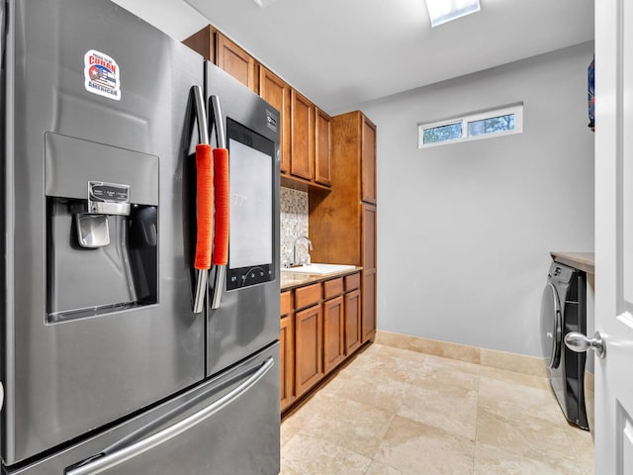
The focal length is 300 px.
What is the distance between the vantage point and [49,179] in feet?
1.96

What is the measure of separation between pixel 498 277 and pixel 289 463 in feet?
7.34

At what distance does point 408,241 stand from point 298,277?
4.79 feet

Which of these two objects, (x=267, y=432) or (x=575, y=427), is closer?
(x=267, y=432)

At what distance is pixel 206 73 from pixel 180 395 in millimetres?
982

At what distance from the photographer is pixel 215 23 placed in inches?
79.4

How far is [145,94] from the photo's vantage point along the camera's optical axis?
76 centimetres

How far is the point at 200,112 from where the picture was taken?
0.87 m

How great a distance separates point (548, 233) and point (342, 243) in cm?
173

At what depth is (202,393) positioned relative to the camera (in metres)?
0.93

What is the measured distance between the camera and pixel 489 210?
2.67m

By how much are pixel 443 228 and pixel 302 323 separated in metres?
1.74

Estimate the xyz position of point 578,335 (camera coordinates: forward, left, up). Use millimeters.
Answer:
(682, -604, -227)

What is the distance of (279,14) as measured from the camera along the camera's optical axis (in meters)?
1.95

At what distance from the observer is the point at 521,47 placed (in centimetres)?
230

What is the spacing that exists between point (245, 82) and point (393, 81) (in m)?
1.56

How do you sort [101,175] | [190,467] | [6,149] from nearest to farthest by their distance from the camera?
1. [6,149]
2. [101,175]
3. [190,467]

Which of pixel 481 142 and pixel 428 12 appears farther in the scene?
pixel 481 142

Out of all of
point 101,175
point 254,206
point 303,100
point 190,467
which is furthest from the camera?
point 303,100

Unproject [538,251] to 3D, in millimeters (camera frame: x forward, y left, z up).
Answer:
(2484, -1869, -121)

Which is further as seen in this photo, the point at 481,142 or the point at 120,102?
the point at 481,142

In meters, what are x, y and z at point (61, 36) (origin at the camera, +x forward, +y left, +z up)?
(0.61, 0.53, 0.42)

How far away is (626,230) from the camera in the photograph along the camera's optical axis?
54 centimetres
